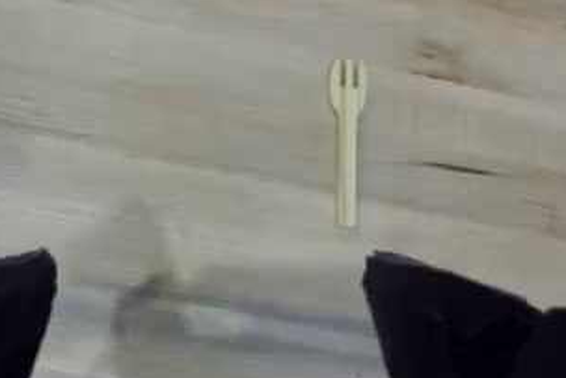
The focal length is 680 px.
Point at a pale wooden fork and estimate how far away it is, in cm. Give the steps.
Pixel: (350, 73)
Edge pixels: (349, 60), (349, 226)
Apparent span = 226 - 60 = 166 px
Actual span ≈ 11.1 cm
Depth = focal length * actual span / apparent span = 680 * 11.1 / 166 = 45.5 cm
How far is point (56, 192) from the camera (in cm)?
43.6
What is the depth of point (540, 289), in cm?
45.5
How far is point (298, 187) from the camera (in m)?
0.448
